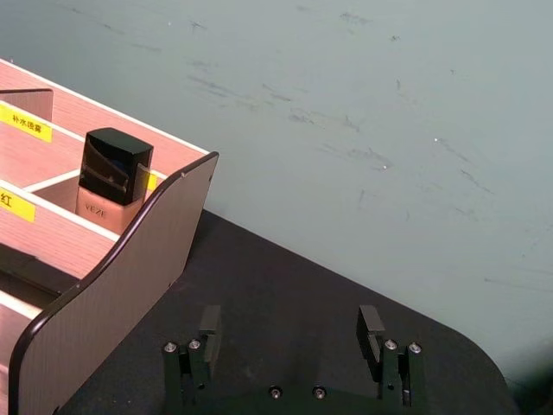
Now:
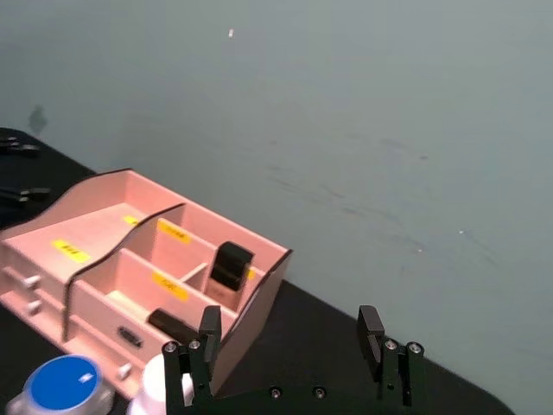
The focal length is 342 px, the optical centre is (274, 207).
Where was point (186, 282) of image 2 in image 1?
[36, 193]
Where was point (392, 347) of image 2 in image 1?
on the gripper
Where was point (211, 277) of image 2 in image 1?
[81, 185]
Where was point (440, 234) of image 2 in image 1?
[409, 144]
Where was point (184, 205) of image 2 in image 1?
[49, 91]
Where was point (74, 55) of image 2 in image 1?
out of view
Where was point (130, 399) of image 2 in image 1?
out of view
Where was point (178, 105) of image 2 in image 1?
out of view
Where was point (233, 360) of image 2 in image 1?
[128, 315]
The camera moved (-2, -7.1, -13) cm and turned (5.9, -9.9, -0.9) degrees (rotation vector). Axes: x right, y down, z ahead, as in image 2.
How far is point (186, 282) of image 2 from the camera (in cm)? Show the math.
In image 1: (36, 193)
Lens distortion: small
Corrected for the turn = (36, 193) rotated by (-5.9, 9.9, 0.9) degrees = (115, 225)
Parallax in x = 115 - 186 = -71 px
Pixels from centre = 115 - 274 = -159 px
Depth = (focal length * move right - pixels from centre * move ahead) / parallax = (342 * (-2) - (-159) * (-13)) / (-71) = (-684 - 2067) / (-71) = -2751 / (-71) = 38.7 cm
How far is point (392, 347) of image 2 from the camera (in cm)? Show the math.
In image 1: it moves with the camera, so can't triangulate
Estimated depth: about 13.6 cm
